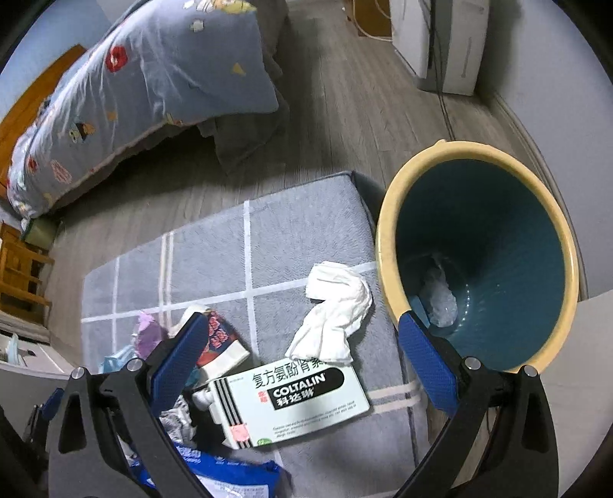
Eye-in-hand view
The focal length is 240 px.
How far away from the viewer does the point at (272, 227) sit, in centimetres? Approximately 25.4 centimetres
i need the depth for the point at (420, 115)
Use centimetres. Approximately 56.4 centimetres
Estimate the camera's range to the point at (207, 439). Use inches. Approximately 6.6 inches
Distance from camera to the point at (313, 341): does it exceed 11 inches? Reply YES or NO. NO
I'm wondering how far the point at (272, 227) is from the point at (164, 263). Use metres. Approximately 0.160 metres
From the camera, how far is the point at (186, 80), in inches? Approximately 13.7 inches
